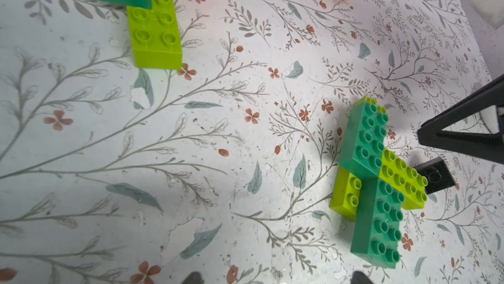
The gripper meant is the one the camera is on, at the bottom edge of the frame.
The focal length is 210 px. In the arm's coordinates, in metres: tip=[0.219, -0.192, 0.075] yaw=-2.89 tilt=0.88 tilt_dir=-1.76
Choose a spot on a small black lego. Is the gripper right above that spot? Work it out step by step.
Small black lego: at (434, 179)
Where the gripper would land: (235, 263)
Error right in the image ≈ 0.236 m
Error up in the image ≈ 0.077 m
Image right, in the arm's axes = (cos(yaw), sin(yaw)) = (cos(-2.89), sin(-2.89)) = (-0.969, -0.249)
Image up, in the arm's axes = (-sin(yaw), cos(yaw)) = (0.249, -0.969)
Move = error right × image right + error up × image up = 0.236 × (-0.969, -0.249) + 0.077 × (0.249, -0.969) = (-0.210, -0.133) m
Target = tip + move = (0.219, -0.192) + (-0.210, -0.133) = (0.009, -0.325) m
Length of the move = √((-0.210)² + (-0.133)²) = 0.249 m
Lined up (within 0.02 m)? 0.249 ≥ 0.02, so no
